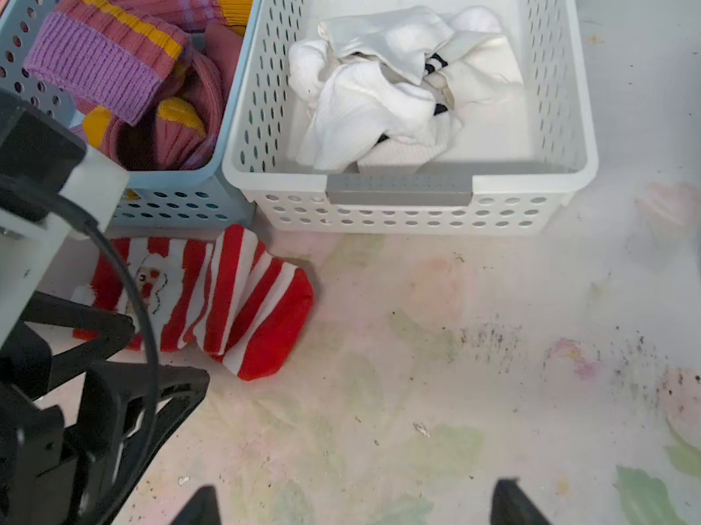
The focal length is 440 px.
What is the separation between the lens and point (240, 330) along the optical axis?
296 mm

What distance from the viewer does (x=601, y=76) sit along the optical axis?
0.362 metres

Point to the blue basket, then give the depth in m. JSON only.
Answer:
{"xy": [177, 207], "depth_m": 0.311}

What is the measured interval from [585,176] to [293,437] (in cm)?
22.2

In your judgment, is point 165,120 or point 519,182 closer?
point 519,182

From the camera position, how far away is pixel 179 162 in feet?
1.067

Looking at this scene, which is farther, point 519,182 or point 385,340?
point 385,340

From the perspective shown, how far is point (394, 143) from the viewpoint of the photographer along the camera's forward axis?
306 mm

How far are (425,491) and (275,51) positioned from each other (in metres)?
0.304

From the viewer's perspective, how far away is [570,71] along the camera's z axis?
26.9cm

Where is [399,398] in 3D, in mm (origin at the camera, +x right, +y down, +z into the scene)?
(31, 80, 287)

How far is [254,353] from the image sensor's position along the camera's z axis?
291 millimetres

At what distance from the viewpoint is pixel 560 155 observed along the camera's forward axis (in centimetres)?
28.3

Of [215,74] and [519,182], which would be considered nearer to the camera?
[519,182]

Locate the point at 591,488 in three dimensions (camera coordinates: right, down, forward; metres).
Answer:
(0.136, 0.119, 0.258)

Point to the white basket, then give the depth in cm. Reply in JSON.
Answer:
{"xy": [581, 112], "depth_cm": 25.0}

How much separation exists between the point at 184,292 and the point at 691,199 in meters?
0.363

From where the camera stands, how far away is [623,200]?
0.320 meters

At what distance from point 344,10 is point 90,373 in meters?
0.375
